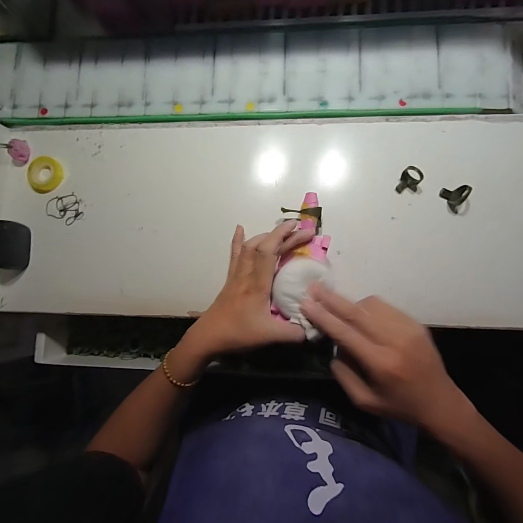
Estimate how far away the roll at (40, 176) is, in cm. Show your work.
Edge pixels: (45, 156), (45, 193)
True span ≈ 5.1 cm
Span in pixels = 193 - 156 = 37 px
Focal length ≈ 270 px
Depth = focal length · true span / span in pixels = 270 · 5.1 / 37 = 37.2 cm
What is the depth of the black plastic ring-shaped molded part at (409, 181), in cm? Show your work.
Edge pixels: (413, 165), (399, 194)
True span ≈ 3.8 cm
Span in pixels = √((413 - 399)² + (194 - 165)²) = 32 px
Depth = focal length · true span / span in pixels = 270 · 3.8 / 32 = 32.1 cm
